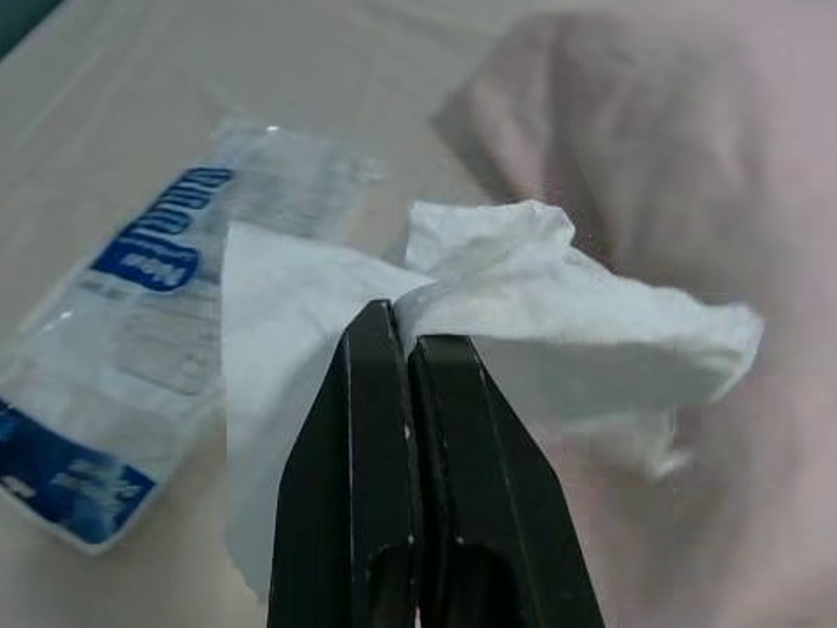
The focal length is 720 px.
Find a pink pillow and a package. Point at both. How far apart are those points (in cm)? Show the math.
Pink pillow: pixel (712, 140), depth ≈ 35.5 cm
Package: pixel (84, 419), depth ≈ 42.3 cm
Gap in the image plane ≈ 37.2 cm
Depth gap = 42.3 - 35.5 = 6.8 cm
Distance = sqrt(gap in the image plane^2 + depth gap^2) = sqrt(37.2^2 + 6.8^2) = 37.8 cm
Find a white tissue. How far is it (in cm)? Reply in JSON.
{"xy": [592, 351], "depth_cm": 10.5}
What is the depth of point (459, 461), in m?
0.072
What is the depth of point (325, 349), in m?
0.119
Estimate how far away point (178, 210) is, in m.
0.535
